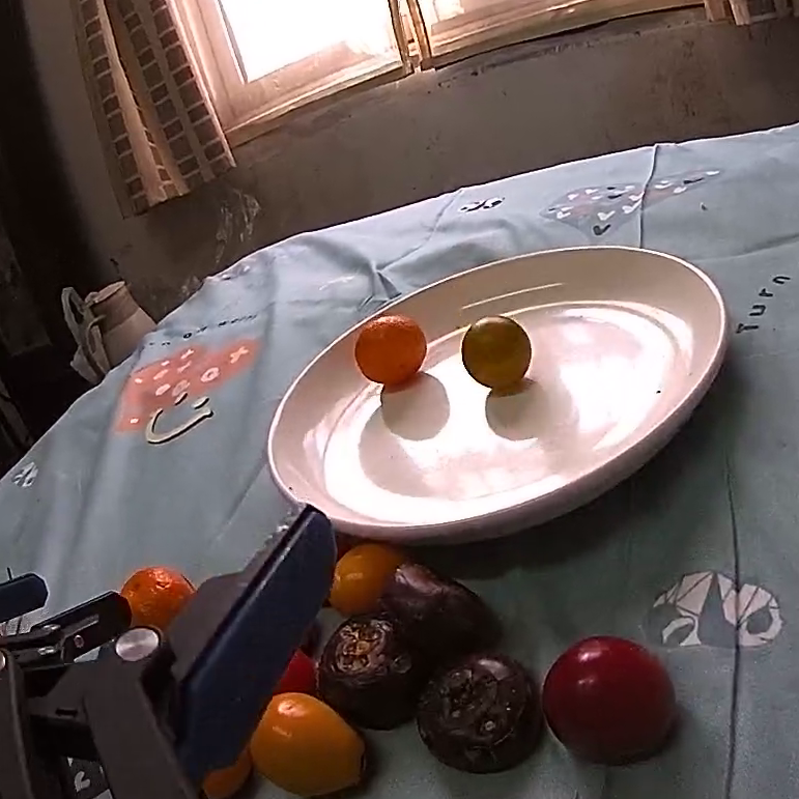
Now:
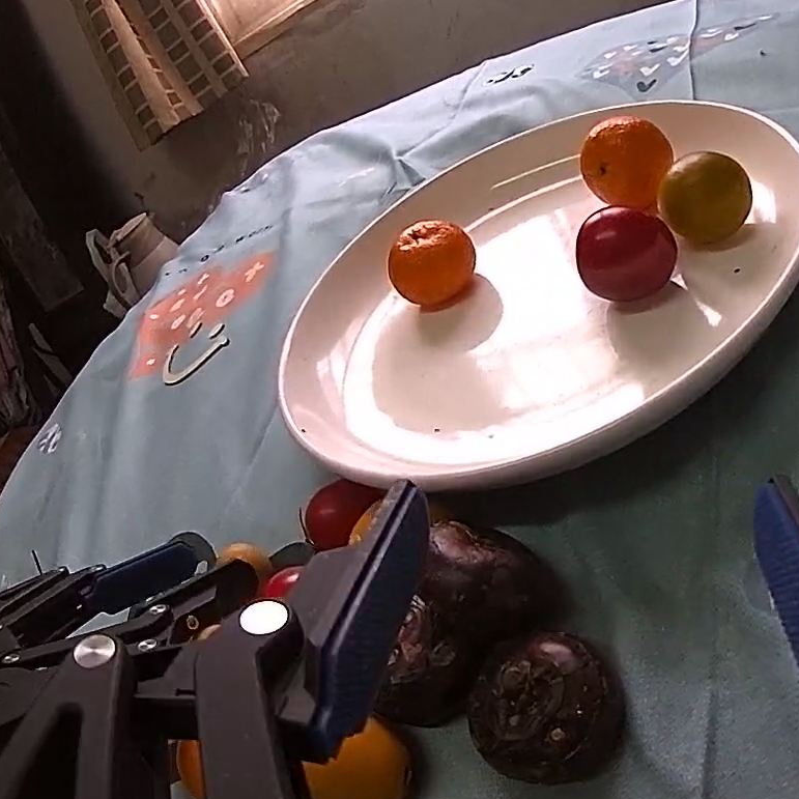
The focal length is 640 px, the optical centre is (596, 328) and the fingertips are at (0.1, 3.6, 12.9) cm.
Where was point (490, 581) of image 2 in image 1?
[445, 606]
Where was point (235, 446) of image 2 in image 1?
[217, 499]
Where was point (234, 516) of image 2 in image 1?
[215, 557]
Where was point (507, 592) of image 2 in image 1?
[457, 616]
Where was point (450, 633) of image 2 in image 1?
[408, 648]
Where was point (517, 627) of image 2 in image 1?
[462, 646]
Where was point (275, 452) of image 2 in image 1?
[258, 507]
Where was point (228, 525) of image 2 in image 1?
[209, 564]
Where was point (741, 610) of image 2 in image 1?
[639, 644]
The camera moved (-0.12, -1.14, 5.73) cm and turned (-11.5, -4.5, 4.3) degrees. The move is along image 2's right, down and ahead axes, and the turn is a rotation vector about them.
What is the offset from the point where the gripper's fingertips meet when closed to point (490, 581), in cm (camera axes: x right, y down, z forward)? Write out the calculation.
Same point in image 1: (445, 606)
Lens distortion: too large to triangulate
Depth: about 15.8 cm
Right of the camera: about -2.8 cm
Down from the camera: about 6.7 cm
From the fingertips = (right, down, depth) - fingertips = (-2.8, 6.7, 15.8) - (0.1, 3.6, 12.9) = (-2.9, 3.1, 2.9) cm
Between the fingers? no
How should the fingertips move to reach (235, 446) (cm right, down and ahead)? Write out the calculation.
Same point in image 1: (217, 499)
Lens distortion: too large to triangulate
Depth: about 29.8 cm
Right of the camera: about -19.2 cm
Down from the camera: about 6.3 cm
From the fingertips = (right, down, depth) - fingertips = (-19.2, 6.3, 29.8) - (0.1, 3.6, 12.9) = (-19.3, 2.7, 16.9) cm
Between the fingers? no
